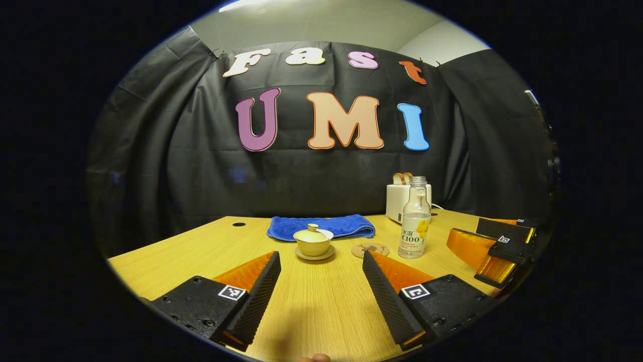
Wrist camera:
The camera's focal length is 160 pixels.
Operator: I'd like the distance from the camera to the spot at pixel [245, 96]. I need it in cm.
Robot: 64.7 cm.
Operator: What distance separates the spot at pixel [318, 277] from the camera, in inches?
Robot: 9.5 in.
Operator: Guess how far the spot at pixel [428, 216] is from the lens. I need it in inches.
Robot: 10.5 in.
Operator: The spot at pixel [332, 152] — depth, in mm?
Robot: 675 mm.
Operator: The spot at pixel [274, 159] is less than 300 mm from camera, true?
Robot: Nope.
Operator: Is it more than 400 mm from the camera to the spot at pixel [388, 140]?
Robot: Yep.
